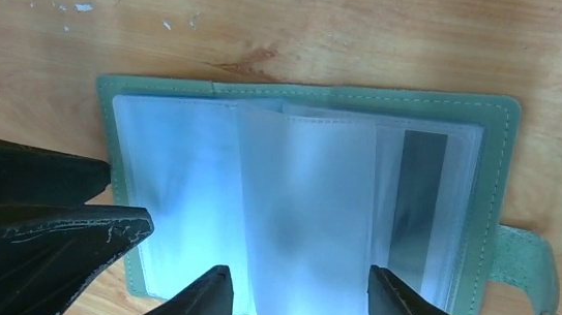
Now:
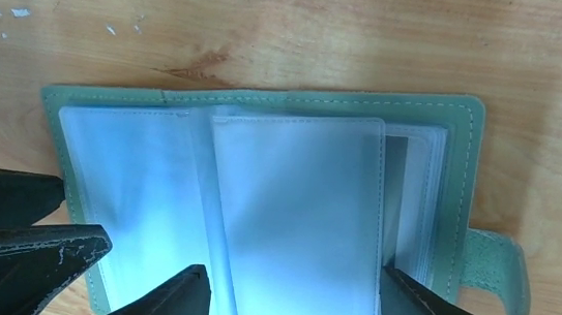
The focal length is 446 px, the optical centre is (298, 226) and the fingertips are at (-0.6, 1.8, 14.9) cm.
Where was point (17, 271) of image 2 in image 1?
[70, 245]
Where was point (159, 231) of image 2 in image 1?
[201, 217]
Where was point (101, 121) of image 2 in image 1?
[152, 109]
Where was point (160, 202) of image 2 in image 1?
[204, 189]
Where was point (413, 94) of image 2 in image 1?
[452, 93]
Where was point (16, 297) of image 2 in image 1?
[67, 271]
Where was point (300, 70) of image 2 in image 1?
[345, 68]
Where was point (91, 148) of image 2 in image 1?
[140, 134]
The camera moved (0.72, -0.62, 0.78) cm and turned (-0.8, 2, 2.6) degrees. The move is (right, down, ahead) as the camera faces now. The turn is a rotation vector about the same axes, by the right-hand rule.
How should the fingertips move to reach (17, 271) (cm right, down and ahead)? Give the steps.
Same point in image 1: (70, 245)
Lens distortion: small
Corrected for the turn = (70, 245) rotated by (0.8, -2, -2.6) degrees = (51, 250)
Disparity in x = 51 − 17 = 34 px
Pixels from centre = 51 − 298 = -247 px
Depth = (focal length × move right − pixels from centre × move ahead) / disparity = (446 × 0.72 − (-247) × 0.78) / 34 = (321.12 − (-192.66)) / 34 = 513.78 / 34 = 15.1 cm
Right of the camera ≈ -9.7 cm
Down from the camera ≈ 1.5 cm
Offset = (right, down, depth) − fingertips = (-9.7, 1.5, 15.1) − (-0.6, 1.8, 14.9) = (-9.1, -0.3, 0.2) cm
Between the fingers? no
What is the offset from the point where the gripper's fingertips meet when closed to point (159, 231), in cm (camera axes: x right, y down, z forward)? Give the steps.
Same point in image 1: (201, 217)
Lens distortion: small
Corrected for the turn = (201, 217) rotated by (0.8, -2, -2.6) degrees = (184, 215)
Disparity in x = 184 − 159 = 25 px
Pixels from centre = 184 − 298 = -114 px
Depth = (focal length × move right − pixels from centre × move ahead) / disparity = (446 × 0.72 − (-114) × 0.78) / 25 = (321.12 − (-88.92)) / 25 = 410.04 / 25 = 16.4 cm
Right of the camera = (x − centre x) × depth / focal length = (159 − 298) × 16.4 / 446 = -5.1 cm
Down from the camera = (y − centre y) × depth / focal length = (231 − 226) × 16.4 / 446 = 0.2 cm
Offset = (right, down, depth) − fingertips = (-5.1, 0.2, 16.4) − (-0.6, 1.8, 14.9) = (-4.5, -1.6, 1.5) cm
Between the fingers? no
